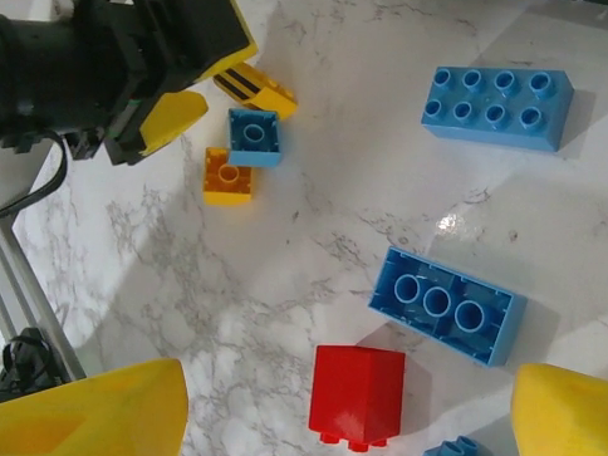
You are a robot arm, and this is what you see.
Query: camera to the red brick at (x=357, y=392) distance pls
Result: 21.8 cm
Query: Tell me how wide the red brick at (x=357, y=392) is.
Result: 4.3 cm
